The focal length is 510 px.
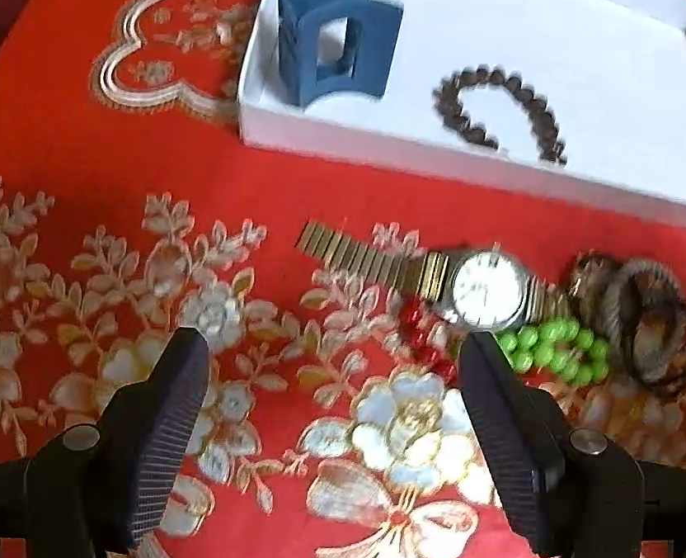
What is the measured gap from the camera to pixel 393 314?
212mm

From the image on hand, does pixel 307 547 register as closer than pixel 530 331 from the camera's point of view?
Yes

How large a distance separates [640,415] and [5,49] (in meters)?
0.406

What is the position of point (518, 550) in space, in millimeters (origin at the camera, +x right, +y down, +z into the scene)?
(73, 116, 183)

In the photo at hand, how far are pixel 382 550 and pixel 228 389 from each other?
8.8 centimetres

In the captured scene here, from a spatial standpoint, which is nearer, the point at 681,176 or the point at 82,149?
the point at 82,149

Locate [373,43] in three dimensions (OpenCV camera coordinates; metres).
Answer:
(0.014, -0.106, 0.212)

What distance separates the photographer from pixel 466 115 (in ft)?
0.791

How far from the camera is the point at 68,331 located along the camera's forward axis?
19.2 centimetres

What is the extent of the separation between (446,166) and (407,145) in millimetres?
24

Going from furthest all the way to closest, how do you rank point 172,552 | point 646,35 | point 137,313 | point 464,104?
1. point 646,35
2. point 464,104
3. point 137,313
4. point 172,552

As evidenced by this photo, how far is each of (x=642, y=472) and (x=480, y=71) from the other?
235mm

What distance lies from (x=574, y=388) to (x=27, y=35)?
14.15 inches

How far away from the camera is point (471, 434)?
0.198 metres

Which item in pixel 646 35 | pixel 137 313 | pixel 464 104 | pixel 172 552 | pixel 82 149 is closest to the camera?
pixel 172 552

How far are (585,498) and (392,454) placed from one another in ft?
0.432

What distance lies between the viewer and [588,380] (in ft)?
0.672

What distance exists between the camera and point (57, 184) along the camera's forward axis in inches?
8.38

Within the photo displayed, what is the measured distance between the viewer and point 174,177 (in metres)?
0.221

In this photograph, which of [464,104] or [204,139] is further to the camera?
[464,104]

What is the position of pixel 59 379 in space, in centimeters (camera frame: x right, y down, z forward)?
(-11.6, 4.4, 18.5)

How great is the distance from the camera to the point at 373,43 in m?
0.212

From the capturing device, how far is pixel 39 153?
21.7cm
